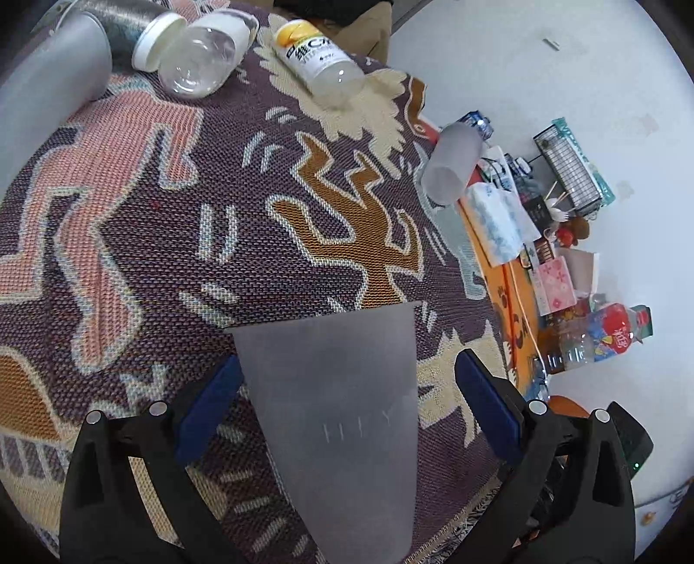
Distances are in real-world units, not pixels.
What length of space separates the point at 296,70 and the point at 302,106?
0.058 metres

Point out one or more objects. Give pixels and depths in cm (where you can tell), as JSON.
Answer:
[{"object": "patterned rug", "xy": [173, 226], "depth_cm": 13.0}, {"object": "clear jar", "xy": [199, 57]}, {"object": "yellow-capped bottle", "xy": [321, 61], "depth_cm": 21.4}, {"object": "frosted plastic cup", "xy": [342, 412]}]

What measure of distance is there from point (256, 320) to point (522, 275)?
61.5 cm

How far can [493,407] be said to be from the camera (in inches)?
2.94

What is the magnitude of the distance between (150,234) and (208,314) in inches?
2.27

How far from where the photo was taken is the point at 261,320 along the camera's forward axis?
0.146 m

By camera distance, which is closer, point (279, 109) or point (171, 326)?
point (171, 326)

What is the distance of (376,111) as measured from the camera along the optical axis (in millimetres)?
334

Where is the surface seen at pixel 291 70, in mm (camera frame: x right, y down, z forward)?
(-68, -253, 247)

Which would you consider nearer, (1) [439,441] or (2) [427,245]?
(1) [439,441]

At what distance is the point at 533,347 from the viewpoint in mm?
454

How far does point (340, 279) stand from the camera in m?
0.192

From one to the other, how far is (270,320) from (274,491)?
104 millimetres

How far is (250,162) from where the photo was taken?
0.177 m

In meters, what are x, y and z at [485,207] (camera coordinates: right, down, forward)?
(0.222, -0.113, 0.376)

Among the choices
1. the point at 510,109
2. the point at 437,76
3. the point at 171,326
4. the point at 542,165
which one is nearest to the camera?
the point at 171,326

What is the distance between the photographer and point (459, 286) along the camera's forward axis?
0.296 meters

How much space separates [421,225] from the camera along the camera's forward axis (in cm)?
28.9
